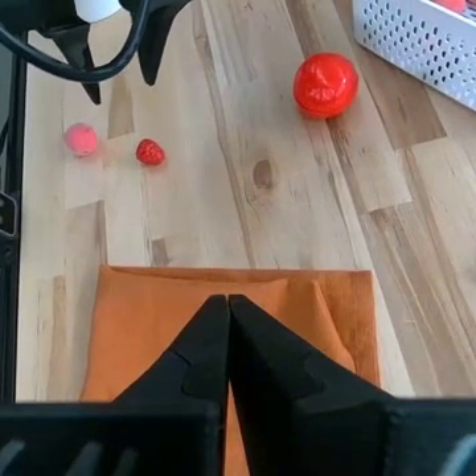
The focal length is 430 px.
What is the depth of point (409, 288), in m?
0.317
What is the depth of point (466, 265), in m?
0.313
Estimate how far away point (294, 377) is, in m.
0.064
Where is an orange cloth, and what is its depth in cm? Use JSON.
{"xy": [148, 302], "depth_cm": 35.9}
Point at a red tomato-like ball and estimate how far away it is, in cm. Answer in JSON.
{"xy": [328, 78], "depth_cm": 35.8}
